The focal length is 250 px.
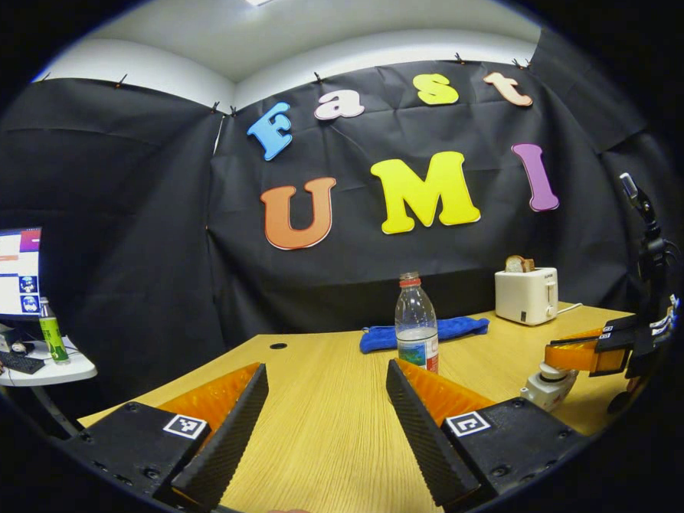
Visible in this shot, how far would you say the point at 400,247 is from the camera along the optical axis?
719mm

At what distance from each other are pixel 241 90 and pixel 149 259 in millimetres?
1369

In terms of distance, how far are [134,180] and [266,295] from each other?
28.36 inches

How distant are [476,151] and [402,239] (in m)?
0.471

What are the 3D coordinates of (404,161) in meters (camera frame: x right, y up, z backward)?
(0.210, 0.360, -0.747)

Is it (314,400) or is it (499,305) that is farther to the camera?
(499,305)

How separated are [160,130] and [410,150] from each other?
1.038 m

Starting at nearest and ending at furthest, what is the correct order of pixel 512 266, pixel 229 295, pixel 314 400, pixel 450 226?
pixel 314 400 → pixel 512 266 → pixel 450 226 → pixel 229 295

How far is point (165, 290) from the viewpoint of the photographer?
678 millimetres

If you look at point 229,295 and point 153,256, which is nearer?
point 153,256

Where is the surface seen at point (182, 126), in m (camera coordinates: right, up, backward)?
(-0.738, 0.710, -0.817)

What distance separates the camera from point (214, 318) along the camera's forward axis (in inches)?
32.62

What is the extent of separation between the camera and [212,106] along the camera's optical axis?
101.5cm

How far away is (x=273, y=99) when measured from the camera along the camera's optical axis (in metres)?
0.960

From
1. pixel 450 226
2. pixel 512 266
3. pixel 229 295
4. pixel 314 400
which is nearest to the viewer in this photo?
pixel 314 400

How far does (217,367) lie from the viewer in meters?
0.465

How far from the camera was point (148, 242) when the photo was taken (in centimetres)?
65.2

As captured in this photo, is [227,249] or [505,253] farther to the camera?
[227,249]

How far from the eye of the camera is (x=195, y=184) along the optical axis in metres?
0.873

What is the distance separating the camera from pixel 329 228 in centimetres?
78.6

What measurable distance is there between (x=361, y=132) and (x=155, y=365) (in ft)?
3.920

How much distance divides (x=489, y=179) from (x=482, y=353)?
62.6cm

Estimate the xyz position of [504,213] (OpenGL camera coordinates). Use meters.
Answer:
(0.529, 0.164, -0.660)
